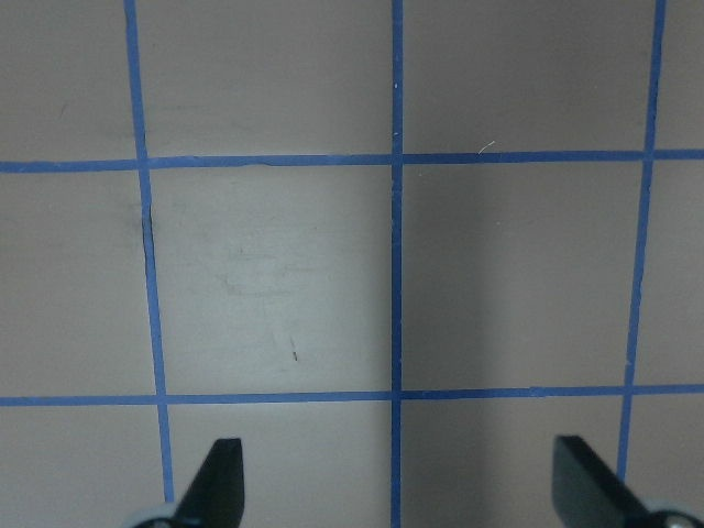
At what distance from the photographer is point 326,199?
48.7cm

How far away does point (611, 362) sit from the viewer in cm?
52.0

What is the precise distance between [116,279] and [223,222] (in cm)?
12.1

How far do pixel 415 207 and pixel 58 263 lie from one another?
35.0 centimetres

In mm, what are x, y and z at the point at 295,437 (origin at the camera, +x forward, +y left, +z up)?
(530, 64, -181)

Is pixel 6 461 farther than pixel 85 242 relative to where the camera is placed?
Yes

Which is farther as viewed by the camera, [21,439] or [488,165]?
[21,439]

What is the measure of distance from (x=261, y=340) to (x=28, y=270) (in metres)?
0.236

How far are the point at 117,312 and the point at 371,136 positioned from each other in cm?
30.3

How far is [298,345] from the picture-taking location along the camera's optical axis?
51.2 cm

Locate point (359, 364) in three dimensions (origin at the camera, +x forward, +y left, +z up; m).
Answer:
(0.517, -0.002, -0.103)

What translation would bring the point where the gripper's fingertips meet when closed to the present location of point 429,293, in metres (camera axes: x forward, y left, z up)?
(0.345, -0.060, 0.029)

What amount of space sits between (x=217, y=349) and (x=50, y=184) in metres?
0.223

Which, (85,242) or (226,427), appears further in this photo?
(226,427)

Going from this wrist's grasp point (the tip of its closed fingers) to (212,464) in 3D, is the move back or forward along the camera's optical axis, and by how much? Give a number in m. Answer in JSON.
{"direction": "back", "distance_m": 0.033}

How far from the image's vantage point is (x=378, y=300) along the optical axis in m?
0.506

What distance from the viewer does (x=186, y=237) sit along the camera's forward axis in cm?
49.2

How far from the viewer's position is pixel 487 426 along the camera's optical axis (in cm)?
53.0

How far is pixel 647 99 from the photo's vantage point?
0.476 m

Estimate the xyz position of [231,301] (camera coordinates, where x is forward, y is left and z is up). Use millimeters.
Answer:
(503, 124, -39)

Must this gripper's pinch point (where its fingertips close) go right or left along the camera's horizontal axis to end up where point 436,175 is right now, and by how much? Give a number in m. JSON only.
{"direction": "right", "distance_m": 0.064}

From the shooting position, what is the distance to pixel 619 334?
1.690 feet

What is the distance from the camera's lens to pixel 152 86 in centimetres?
46.7

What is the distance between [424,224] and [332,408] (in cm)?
21.0

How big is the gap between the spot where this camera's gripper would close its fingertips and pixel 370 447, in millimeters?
396
